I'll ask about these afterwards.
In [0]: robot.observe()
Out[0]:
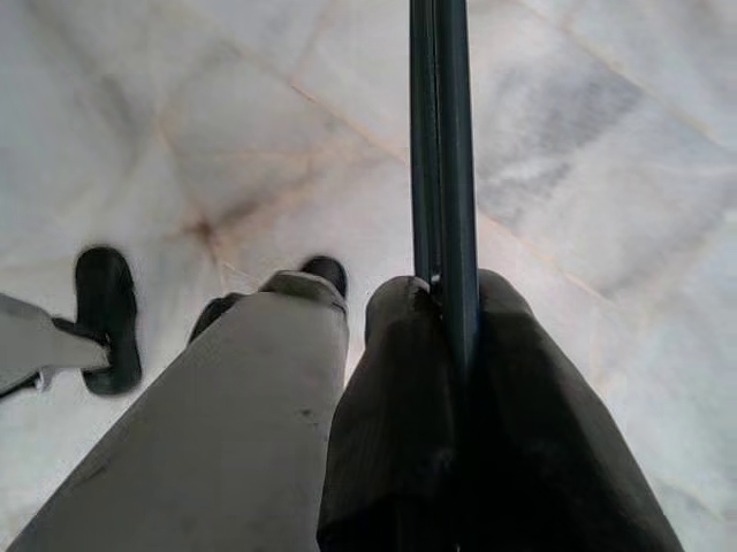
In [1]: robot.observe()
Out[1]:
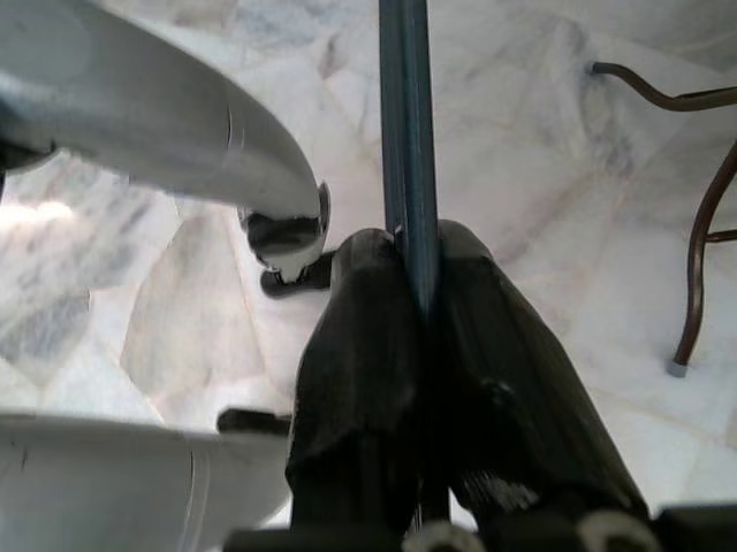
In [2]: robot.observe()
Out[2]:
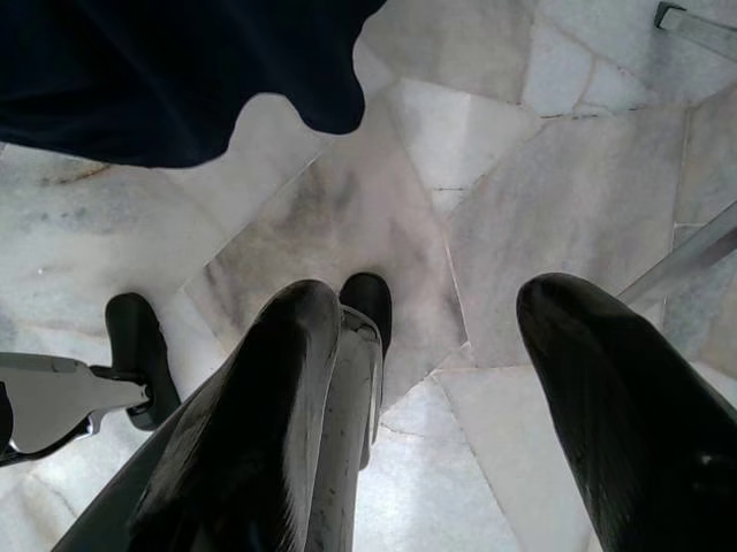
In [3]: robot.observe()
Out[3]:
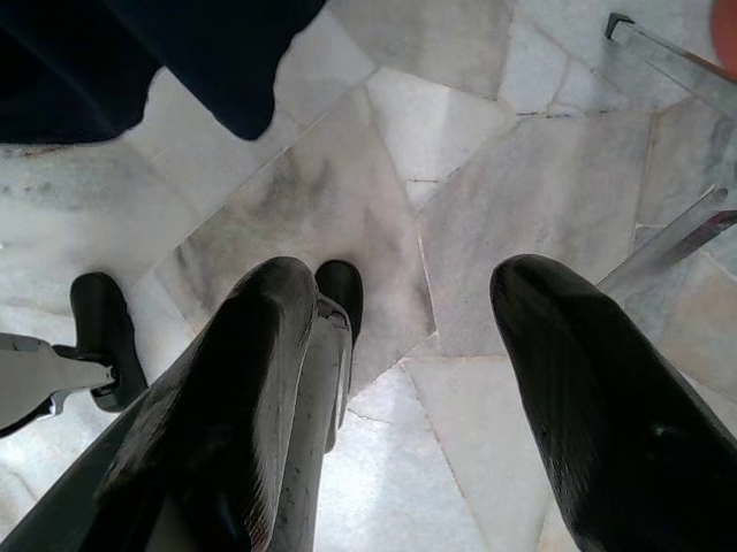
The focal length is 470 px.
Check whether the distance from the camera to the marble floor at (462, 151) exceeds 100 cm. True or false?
False
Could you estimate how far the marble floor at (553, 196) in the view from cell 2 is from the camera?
61.3 cm
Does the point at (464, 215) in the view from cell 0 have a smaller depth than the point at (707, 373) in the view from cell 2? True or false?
True
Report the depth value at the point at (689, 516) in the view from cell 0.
65.2 cm
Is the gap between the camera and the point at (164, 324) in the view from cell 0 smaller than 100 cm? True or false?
True
